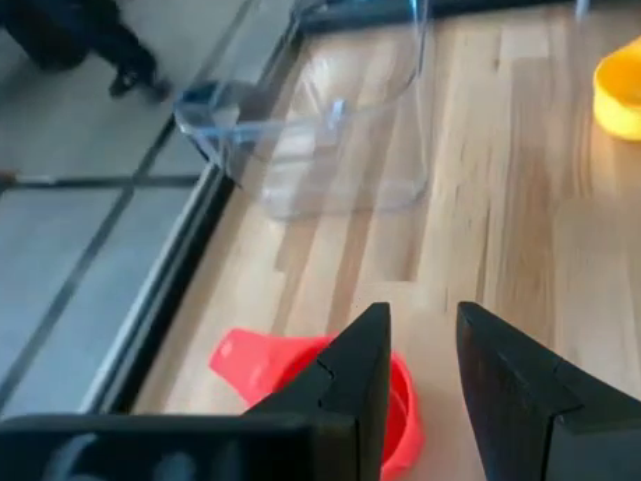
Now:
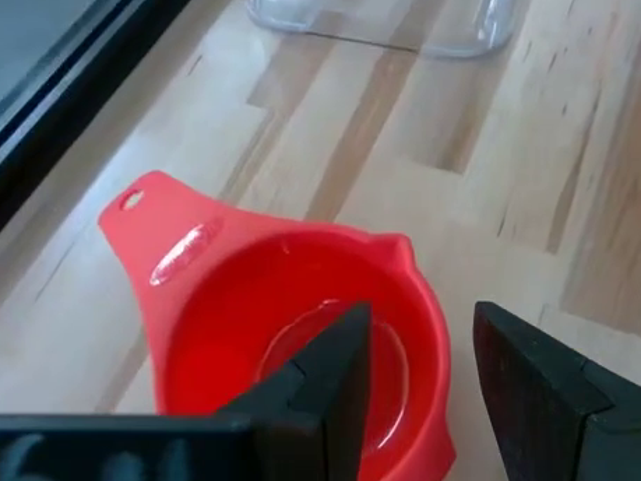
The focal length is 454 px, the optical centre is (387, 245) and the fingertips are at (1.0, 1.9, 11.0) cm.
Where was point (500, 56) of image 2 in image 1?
[423, 199]
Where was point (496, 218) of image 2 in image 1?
[441, 305]
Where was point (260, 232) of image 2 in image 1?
[300, 348]
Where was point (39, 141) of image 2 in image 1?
[155, 327]
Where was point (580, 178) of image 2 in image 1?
[487, 265]
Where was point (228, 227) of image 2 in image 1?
[283, 349]
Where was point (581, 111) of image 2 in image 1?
[480, 221]
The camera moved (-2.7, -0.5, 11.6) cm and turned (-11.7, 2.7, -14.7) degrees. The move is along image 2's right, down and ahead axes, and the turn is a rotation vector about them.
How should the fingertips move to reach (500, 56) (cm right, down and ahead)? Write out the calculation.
Same point in image 1: (423, 199)
Lens distortion: small
Without the rotation = (423, 199) rotated by (11.7, -2.7, 14.7) degrees = (426, 112)
Disparity in x = 426 - 500 = -74 px
Pixels from centre = 426 - 387 = 39 px
Depth = (focal length * move right - pixels from centre * move ahead) / disparity = (454 * (-2.7) - 39 * 11.6) / (-74) = (-1225.8 - 452.4) / (-74) = -1678.2 / (-74) = 22.7 cm
Right of the camera = (x - centre x) * depth / focal length = (500 - 387) * 22.7 / 454 = 5.6 cm
Down from the camera = (y - centre y) * depth / focal length = (56 - 245) * 22.7 / 454 = -9.5 cm
Offset = (right, down, depth) - fingertips = (5.6, -9.5, 22.7) - (1.0, 1.9, 11.0) = (4.6, -11.4, 11.7) cm
Is that point where the fingertips would close? no
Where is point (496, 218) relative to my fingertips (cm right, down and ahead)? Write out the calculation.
Same point in image 1: (441, 305)
Lens distortion: small
Without the rotation = (441, 305) rotated by (11.7, -2.7, 14.7) degrees = (414, 222)
Disparity in x = 414 - 496 = -82 px
Pixels from centre = 414 - 387 = 27 px
Depth = (focal length * move right - pixels from centre * move ahead) / disparity = (454 * (-2.7) - 27 * 11.6) / (-82) = (-1225.8 - 313.2) / (-82) = -1539 / (-82) = 18.8 cm
Right of the camera = (x - centre x) * depth / focal length = (496 - 387) * 18.8 / 454 = 4.5 cm
Down from the camera = (y - centre y) * depth / focal length = (218 - 245) * 18.8 / 454 = -1.1 cm
Offset = (right, down, depth) - fingertips = (4.5, -1.1, 18.8) - (1.0, 1.9, 11.0) = (3.5, -3.0, 7.8) cm
Is that point where the fingertips would close? no
